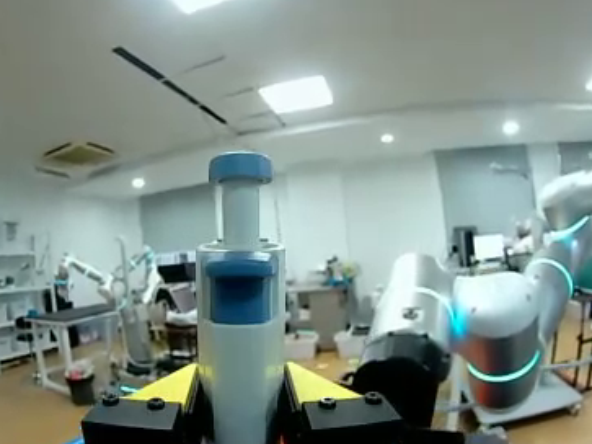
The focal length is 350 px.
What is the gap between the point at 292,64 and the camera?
8.440 feet

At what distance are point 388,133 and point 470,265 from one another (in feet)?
7.42

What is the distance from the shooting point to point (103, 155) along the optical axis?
380.8cm

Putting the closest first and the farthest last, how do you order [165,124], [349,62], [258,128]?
1. [349,62]
2. [165,124]
3. [258,128]

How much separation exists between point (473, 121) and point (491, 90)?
0.71 meters

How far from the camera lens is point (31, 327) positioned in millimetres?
2547

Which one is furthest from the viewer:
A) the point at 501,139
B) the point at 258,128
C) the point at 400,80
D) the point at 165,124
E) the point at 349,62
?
the point at 501,139

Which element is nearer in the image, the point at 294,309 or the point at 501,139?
the point at 294,309

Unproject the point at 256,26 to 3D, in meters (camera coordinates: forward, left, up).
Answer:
(2.024, 0.210, 1.290)

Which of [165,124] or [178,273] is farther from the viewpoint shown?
[178,273]

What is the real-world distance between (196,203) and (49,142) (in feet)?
10.02

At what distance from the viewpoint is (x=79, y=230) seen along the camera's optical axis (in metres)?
4.72

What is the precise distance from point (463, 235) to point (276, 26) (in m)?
3.98

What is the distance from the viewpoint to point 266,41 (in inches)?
87.02

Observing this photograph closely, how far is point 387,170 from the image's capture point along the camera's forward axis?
5.19 m

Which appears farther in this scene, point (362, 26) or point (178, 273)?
point (178, 273)

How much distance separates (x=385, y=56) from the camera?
253.6 centimetres

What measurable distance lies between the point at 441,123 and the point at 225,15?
298.6 cm

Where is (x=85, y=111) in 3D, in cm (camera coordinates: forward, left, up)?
(263.6, 187.9, 104.7)

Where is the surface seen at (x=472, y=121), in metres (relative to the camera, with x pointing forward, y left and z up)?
(3.802, -2.229, 1.238)

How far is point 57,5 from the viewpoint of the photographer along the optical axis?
1.30 m

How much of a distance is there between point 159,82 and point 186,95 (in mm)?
354

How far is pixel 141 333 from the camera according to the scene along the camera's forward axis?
8.497ft
